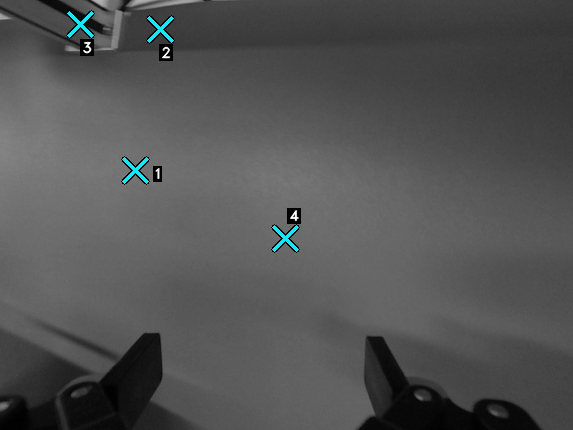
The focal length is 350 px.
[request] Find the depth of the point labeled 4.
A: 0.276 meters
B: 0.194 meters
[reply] A: 0.276 meters
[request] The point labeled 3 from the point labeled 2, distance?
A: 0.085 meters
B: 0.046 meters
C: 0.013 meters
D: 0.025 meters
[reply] A: 0.085 meters
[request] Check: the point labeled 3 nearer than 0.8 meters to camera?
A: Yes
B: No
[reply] A: Yes
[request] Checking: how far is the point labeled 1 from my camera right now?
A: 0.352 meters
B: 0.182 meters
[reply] A: 0.352 meters
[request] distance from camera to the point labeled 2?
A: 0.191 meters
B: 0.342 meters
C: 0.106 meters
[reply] B: 0.342 meters
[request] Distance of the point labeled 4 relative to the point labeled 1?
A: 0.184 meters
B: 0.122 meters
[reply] A: 0.184 meters
